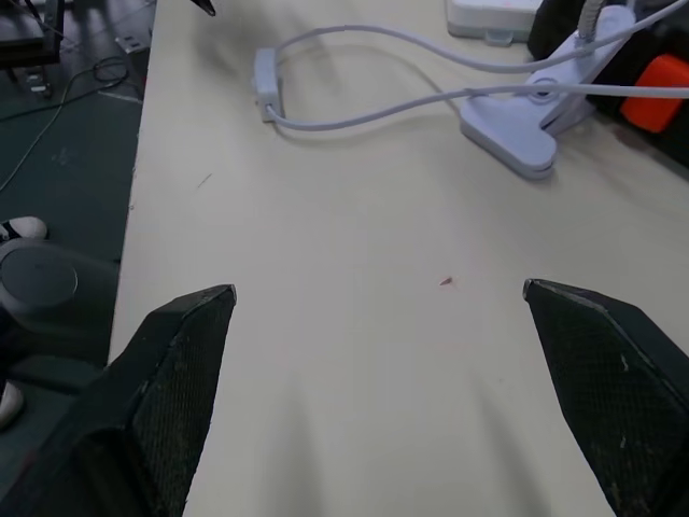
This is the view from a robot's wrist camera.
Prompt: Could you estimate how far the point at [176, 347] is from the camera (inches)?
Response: roughly 2.7 inches

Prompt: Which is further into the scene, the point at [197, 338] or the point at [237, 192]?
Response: the point at [237, 192]

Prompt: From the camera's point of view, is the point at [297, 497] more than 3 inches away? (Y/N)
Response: Y

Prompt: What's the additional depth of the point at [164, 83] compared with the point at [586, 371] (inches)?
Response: roughly 9.2 inches

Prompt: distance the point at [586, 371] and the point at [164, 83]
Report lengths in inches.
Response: roughly 13.0 inches

